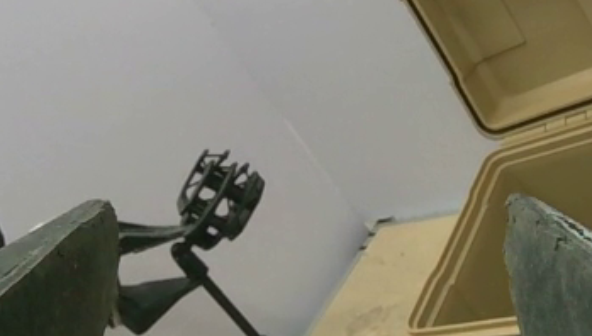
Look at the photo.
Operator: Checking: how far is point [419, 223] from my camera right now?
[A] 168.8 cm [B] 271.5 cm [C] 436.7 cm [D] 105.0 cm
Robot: D
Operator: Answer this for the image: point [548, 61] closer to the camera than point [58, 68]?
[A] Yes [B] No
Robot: A
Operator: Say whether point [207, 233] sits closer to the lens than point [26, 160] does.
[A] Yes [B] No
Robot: A
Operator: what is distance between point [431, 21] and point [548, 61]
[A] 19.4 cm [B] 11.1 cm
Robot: B
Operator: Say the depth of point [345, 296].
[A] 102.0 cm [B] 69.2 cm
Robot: A
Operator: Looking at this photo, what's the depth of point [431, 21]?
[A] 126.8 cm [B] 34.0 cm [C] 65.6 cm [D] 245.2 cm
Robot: C
